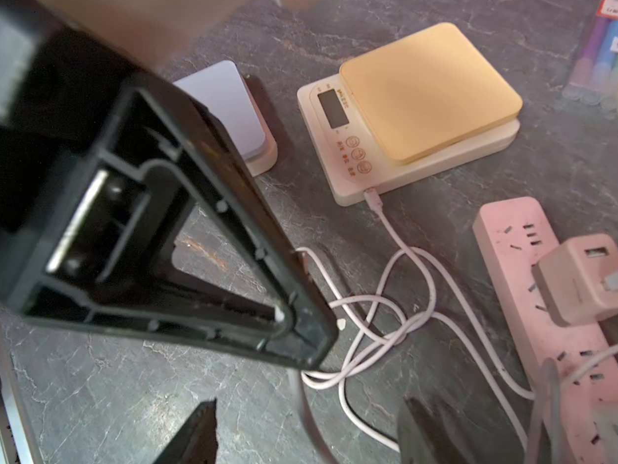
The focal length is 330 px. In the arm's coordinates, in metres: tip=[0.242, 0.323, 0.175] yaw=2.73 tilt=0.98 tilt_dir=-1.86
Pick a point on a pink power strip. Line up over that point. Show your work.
Pink power strip: pixel (552, 337)
Where the gripper would land: (341, 427)
Error right in the image ≈ 0.139 m
Error up in the image ≈ 0.049 m
Image right, in the arm's axes = (cos(yaw), sin(yaw)) = (cos(2.73), sin(2.73)) = (-0.916, 0.400)
Image up, in the arm's axes = (-sin(yaw), cos(yaw)) = (-0.400, -0.916)
Move = error right × image right + error up × image up = 0.139 × (-0.916, 0.400) + 0.049 × (-0.400, -0.916) = (-0.147, 0.011) m
New position = tip + move = (0.242, 0.323) + (-0.147, 0.011) = (0.095, 0.334) m
Distance to move = √((-0.147)² + 0.011²) = 0.147 m
Lined up before the move (within 0.02 m)? 0.147 ≥ 0.02, so no
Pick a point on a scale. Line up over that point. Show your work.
Scale: pixel (430, 90)
Where the gripper would land: (341, 427)
Error right in the image ≈ 0.095 m
Error up in the image ≈ 0.253 m
Image right, in the arm's axes = (cos(yaw), sin(yaw)) = (cos(2.73), sin(2.73)) = (-0.916, 0.400)
Image up, in the arm's axes = (-sin(yaw), cos(yaw)) = (-0.400, -0.916)
Move = error right × image right + error up × image up = 0.095 × (-0.916, 0.400) + 0.253 × (-0.400, -0.916) = (-0.188, -0.194) m
New position = tip + move = (0.242, 0.323) + (-0.188, -0.194) = (0.054, 0.129) m
Distance to move = √((-0.188)² + (-0.194)²) = 0.270 m
Lined up before the move (within 0.02 m)? 0.270 ≥ 0.02, so no
